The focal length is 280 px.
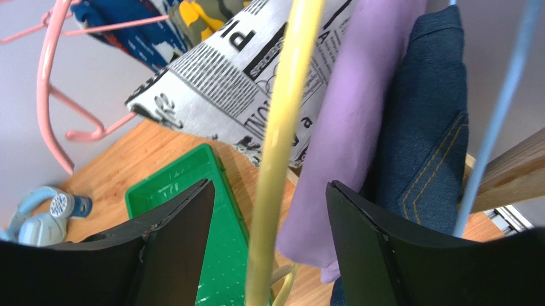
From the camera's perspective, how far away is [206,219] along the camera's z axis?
13.6cm

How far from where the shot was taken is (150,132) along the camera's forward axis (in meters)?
0.77

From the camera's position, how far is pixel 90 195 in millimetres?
774

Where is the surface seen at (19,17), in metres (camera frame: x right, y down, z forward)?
(-0.433, -0.234, 0.473)

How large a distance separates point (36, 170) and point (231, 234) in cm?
59.0

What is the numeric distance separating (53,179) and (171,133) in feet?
1.31

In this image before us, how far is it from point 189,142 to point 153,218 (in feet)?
2.11

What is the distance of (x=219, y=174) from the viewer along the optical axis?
0.58 meters

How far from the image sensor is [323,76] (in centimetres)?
29.1

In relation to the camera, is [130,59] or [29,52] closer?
[29,52]

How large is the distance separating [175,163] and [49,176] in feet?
1.46

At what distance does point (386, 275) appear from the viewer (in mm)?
70

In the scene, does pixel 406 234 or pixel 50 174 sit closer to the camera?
pixel 406 234

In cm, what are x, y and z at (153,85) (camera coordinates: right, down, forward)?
(-9.7, -5.6, 23.0)

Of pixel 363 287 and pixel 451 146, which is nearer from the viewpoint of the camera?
pixel 363 287

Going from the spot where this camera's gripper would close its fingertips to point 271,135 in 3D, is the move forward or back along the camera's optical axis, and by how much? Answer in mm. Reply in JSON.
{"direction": "back", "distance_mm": 43}

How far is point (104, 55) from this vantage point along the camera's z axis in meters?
0.59

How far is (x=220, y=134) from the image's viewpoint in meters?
0.28

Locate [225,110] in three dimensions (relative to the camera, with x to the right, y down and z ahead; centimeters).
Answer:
(-4.2, -4.0, 26.5)

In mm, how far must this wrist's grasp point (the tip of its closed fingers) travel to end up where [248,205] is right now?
464

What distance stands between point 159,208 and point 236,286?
0.53m

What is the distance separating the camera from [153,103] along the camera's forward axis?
0.23 meters

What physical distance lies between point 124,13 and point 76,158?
1.957ft

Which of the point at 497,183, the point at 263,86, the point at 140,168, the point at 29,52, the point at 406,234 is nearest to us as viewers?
the point at 406,234

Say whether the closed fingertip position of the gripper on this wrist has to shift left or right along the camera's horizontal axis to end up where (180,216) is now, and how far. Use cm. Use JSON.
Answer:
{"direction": "left", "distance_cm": 3.1}

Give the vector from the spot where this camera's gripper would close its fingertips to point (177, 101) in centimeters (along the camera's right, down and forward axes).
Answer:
(-8.0, -6.1, 9.0)

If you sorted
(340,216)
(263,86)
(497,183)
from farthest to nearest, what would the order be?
(263,86) → (497,183) → (340,216)
